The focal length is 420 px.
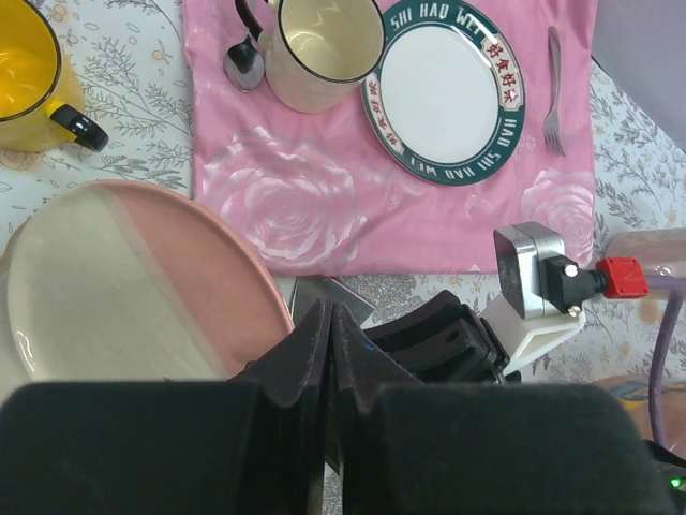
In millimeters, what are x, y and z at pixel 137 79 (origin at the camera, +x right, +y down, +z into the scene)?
(-169, -156, 358)

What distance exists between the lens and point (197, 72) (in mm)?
348

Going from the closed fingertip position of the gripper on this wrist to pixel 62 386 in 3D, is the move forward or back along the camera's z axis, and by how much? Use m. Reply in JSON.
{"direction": "back", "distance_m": 0.116}

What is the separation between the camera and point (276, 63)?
348mm

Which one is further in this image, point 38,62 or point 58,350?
point 38,62

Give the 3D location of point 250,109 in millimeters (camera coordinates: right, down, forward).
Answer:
(-74, -133, 369)

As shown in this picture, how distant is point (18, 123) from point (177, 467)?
1.050ft

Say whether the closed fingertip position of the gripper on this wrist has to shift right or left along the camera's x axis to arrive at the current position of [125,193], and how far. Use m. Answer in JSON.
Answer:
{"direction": "left", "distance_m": 0.158}

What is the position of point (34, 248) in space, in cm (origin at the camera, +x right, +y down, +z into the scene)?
(-21.2, -0.9, 29.3)

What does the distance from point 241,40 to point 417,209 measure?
0.762 feet

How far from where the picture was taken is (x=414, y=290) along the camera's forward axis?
44.5 cm

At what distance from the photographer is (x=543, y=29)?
0.506m

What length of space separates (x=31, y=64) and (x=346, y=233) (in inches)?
11.25

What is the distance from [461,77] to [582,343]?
357mm

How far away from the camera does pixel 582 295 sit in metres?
0.188

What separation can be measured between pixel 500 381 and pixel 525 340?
0.023m

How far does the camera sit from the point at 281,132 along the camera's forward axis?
38.3cm

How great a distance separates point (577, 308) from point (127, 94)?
370mm

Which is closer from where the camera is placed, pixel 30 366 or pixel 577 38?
pixel 30 366

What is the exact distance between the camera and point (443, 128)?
0.448 meters

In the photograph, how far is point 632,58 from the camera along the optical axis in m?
0.531

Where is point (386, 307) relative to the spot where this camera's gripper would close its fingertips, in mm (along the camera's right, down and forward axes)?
(55, 29, 284)

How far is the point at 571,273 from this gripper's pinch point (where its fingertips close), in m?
0.113

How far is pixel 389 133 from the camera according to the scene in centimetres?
41.9

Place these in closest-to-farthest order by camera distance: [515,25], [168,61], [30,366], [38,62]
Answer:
[30,366]
[38,62]
[168,61]
[515,25]

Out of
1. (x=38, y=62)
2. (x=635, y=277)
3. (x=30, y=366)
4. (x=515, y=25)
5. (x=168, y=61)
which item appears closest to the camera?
(x=635, y=277)

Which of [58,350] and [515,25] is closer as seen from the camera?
[58,350]
